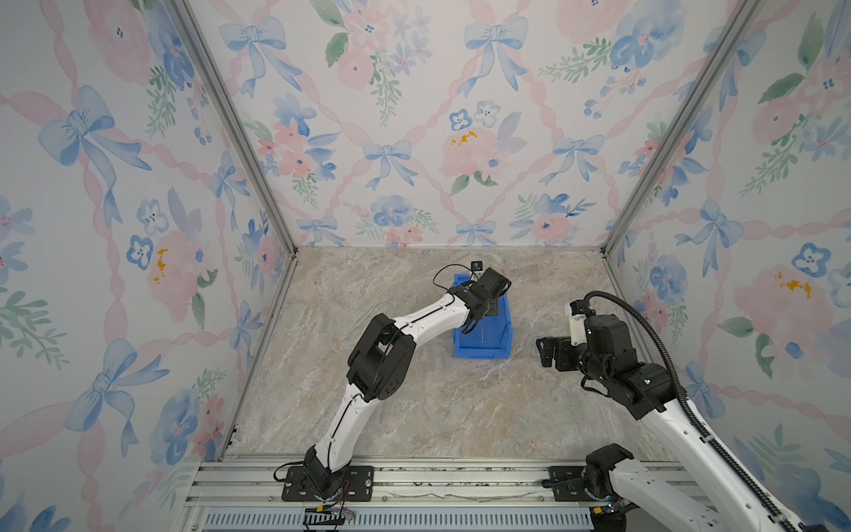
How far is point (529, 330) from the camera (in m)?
1.015
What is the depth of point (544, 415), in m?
0.856
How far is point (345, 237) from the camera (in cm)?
122.9
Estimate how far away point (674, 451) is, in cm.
48.3
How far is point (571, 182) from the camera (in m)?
1.049
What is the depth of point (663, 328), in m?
0.974
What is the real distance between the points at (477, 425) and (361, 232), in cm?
75.6
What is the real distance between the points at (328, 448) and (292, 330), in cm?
47.6
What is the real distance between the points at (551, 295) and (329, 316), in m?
0.726
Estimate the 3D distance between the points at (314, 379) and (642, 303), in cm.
103.9
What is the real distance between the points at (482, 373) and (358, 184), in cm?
69.5
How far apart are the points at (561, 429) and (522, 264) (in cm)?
55.9
